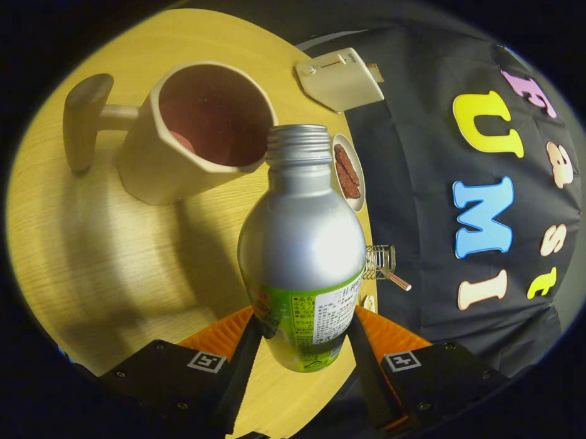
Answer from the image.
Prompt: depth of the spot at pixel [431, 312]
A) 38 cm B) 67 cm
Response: B) 67 cm

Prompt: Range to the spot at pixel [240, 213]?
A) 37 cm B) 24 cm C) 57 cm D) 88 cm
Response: B) 24 cm

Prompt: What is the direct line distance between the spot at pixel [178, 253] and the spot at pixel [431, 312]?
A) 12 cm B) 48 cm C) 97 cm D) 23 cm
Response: C) 97 cm

